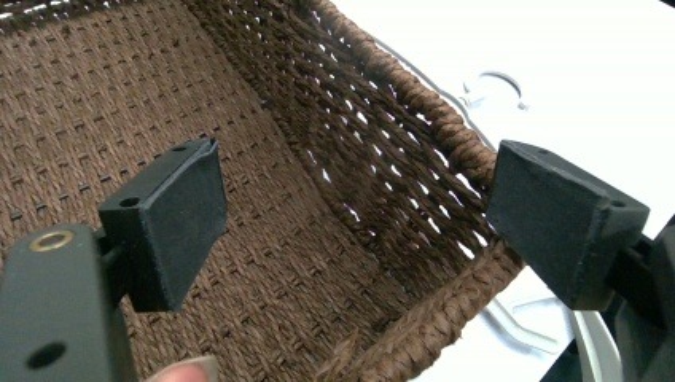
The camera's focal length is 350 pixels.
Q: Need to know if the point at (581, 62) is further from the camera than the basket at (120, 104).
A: yes
